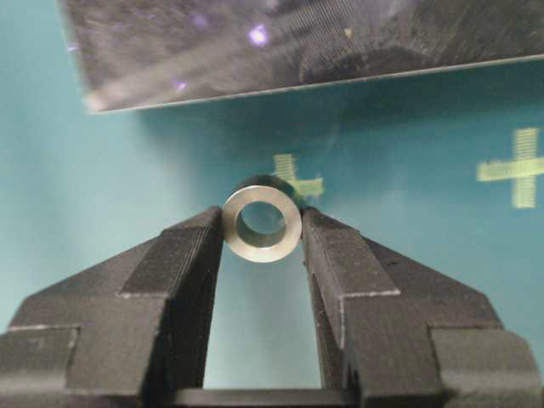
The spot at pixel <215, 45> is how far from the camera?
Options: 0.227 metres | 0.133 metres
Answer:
0.133 metres
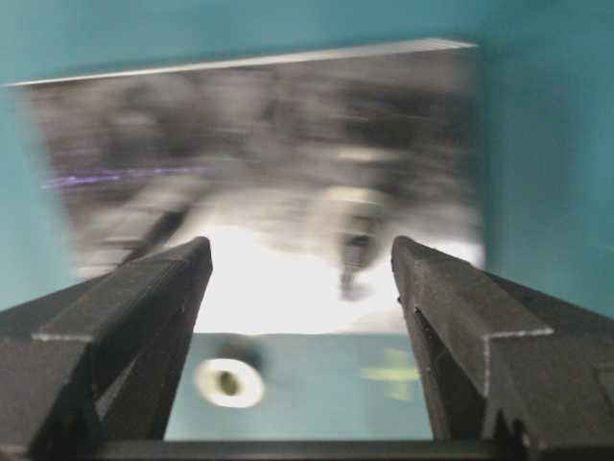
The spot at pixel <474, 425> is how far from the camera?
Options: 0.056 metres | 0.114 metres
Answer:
0.114 metres
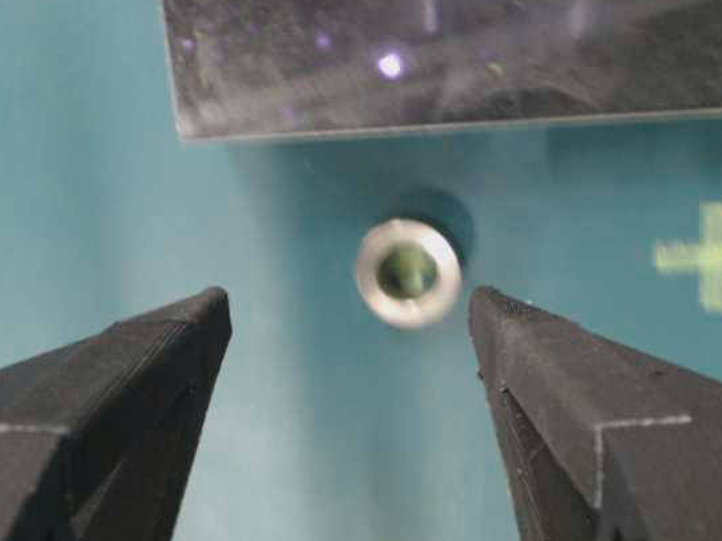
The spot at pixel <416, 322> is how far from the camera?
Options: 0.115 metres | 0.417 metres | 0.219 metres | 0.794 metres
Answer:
0.219 metres
